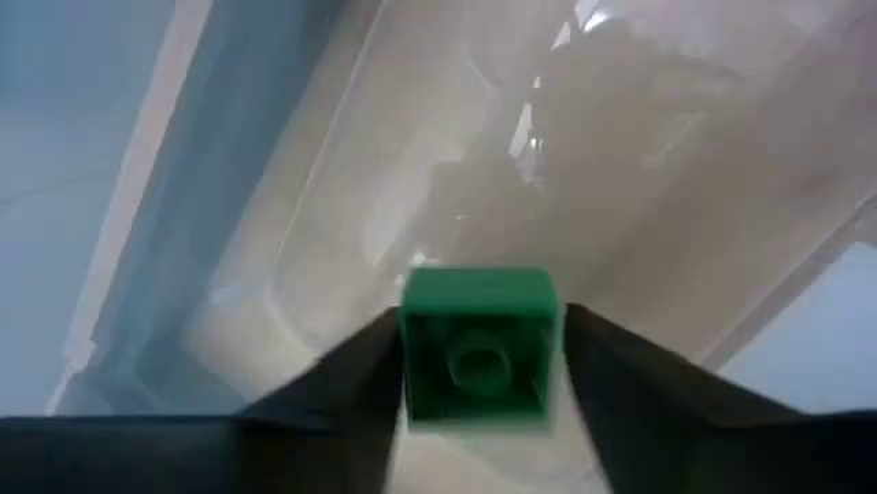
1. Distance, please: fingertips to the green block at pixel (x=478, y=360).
15 millimeters
